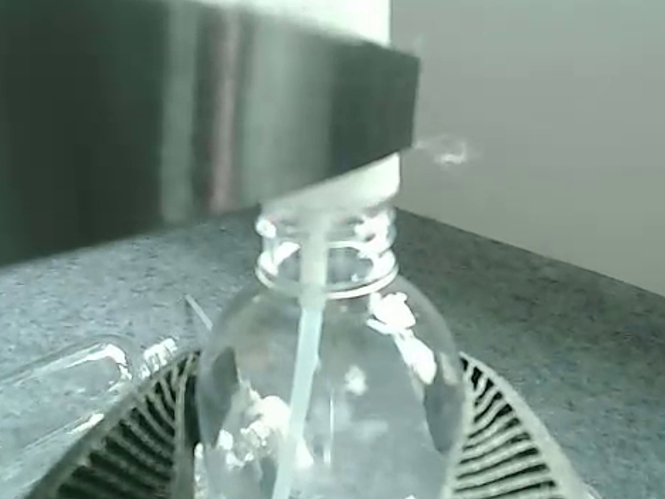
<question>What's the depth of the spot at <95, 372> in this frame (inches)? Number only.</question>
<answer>11.8</answer>
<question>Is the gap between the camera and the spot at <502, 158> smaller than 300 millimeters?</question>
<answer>nope</answer>
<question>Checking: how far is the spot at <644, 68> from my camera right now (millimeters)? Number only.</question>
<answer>390</answer>
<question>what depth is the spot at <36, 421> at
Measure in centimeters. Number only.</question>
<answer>26.9</answer>
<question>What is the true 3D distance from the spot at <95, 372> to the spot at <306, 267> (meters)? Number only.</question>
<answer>0.236</answer>
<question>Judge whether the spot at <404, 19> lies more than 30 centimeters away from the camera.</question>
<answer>yep</answer>
